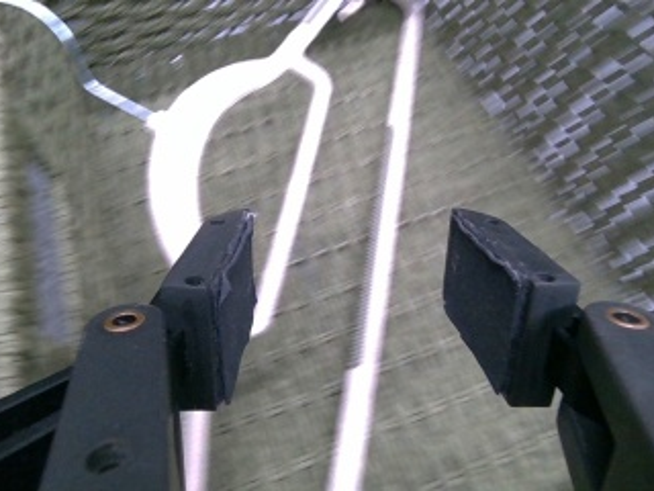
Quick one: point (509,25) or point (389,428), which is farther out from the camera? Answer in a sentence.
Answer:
The farther one is point (509,25).
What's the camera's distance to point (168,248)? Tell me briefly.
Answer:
Estimated at 25.1 cm.
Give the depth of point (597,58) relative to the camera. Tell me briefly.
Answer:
21.1 cm.
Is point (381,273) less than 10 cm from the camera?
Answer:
no
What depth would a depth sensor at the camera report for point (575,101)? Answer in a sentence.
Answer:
Its depth is about 23.2 cm.
